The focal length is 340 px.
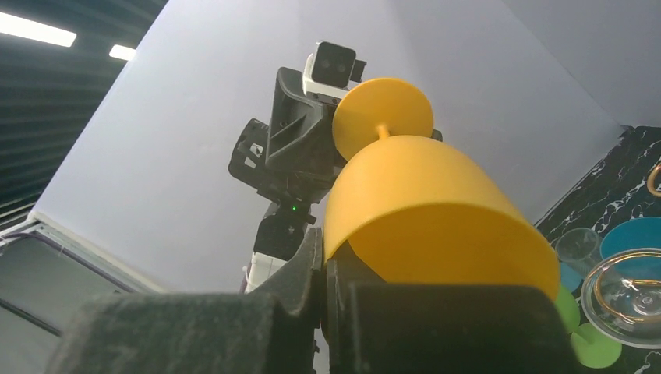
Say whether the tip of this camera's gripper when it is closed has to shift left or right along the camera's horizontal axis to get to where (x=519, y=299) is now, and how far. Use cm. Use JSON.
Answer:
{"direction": "right", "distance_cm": 2.1}

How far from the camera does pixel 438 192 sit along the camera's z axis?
0.361 ft

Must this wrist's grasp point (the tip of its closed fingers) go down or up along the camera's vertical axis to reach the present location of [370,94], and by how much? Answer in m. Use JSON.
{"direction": "up", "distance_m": 0.086}

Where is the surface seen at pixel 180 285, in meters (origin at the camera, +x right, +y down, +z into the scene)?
(-0.388, 0.245, 0.866)

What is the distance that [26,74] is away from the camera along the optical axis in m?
2.31

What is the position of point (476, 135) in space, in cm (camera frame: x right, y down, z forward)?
(34.2, -13.0, 79.2)

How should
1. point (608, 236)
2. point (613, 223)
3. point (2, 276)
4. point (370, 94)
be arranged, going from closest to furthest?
point (370, 94), point (608, 236), point (613, 223), point (2, 276)

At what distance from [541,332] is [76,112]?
3.68 metres

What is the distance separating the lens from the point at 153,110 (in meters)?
0.75

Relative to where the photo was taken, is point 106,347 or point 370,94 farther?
point 370,94

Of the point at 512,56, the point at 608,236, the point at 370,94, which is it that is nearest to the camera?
the point at 370,94

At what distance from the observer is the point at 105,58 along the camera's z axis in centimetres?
274.8

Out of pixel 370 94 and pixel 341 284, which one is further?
pixel 370 94

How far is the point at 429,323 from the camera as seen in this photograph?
0.03 m

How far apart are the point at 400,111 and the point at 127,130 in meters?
0.73

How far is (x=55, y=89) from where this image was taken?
257.5cm

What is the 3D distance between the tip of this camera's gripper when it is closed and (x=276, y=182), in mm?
259

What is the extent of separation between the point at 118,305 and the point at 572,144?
0.99m

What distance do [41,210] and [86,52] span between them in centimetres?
240.4

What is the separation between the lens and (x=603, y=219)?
66.0 centimetres

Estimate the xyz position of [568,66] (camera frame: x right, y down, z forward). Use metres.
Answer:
(0.527, -0.275, 0.742)

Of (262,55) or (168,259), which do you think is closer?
(262,55)

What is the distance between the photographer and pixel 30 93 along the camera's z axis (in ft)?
8.00

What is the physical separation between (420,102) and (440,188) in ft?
0.47

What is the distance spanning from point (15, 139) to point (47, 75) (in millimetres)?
587

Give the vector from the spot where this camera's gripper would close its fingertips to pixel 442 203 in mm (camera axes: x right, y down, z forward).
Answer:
(37, -15, -43)

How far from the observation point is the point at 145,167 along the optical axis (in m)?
0.79
